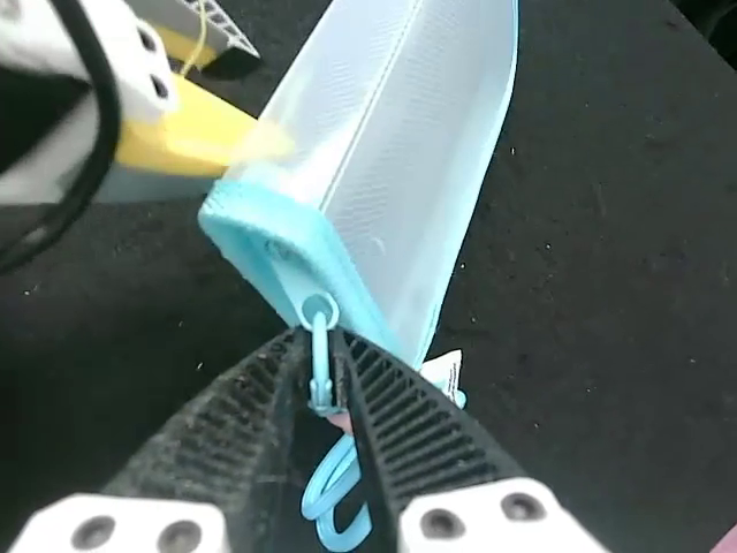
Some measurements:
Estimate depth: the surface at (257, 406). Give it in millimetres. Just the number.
96
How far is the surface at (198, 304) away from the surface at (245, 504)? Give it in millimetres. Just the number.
138
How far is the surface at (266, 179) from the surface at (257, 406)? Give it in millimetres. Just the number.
57
